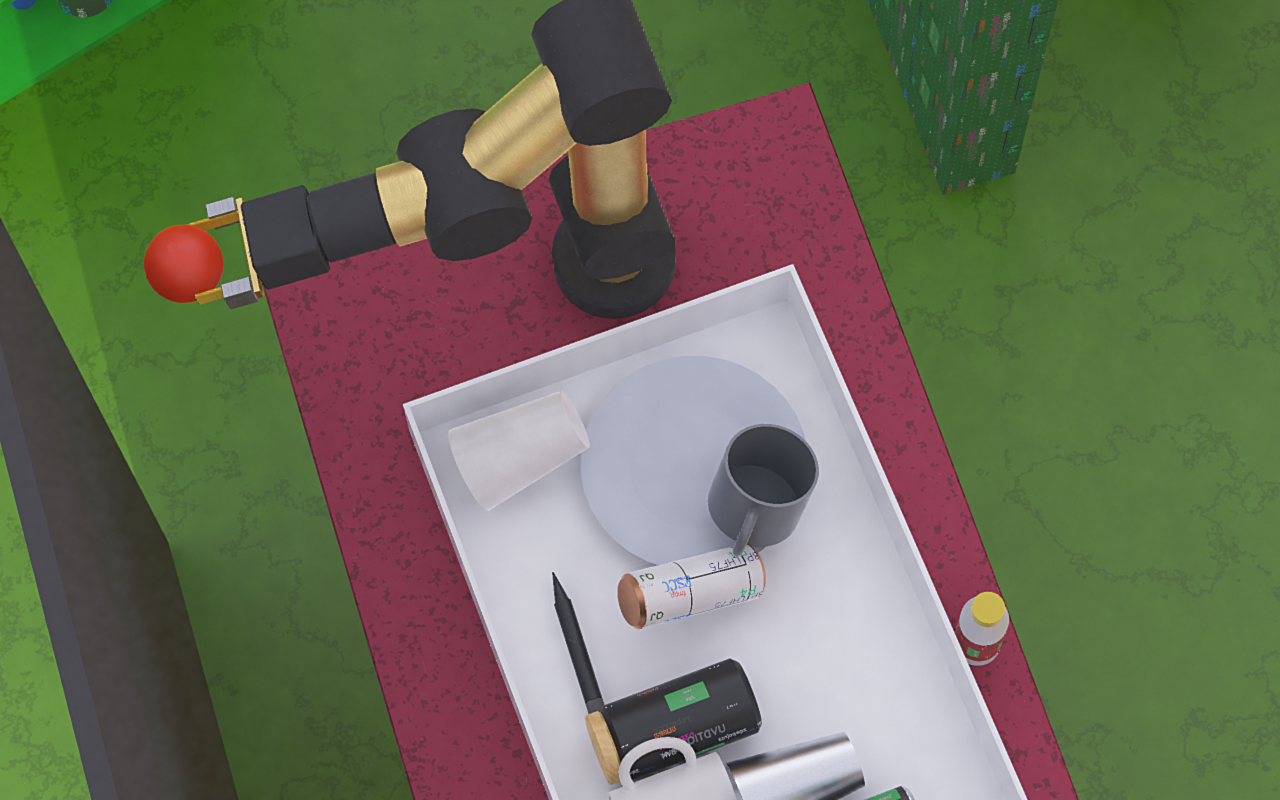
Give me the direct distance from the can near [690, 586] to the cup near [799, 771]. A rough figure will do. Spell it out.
twenty centimetres
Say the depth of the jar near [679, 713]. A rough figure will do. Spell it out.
two hundred seventy-three centimetres
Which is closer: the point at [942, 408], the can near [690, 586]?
the can near [690, 586]
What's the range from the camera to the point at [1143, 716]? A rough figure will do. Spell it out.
three hundred sixty-two centimetres
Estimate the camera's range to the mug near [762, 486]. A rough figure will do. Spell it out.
two hundred eighty-five centimetres
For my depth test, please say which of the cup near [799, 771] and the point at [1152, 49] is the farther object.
the point at [1152, 49]
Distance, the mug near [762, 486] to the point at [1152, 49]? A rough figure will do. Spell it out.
one hundred thirty-three centimetres
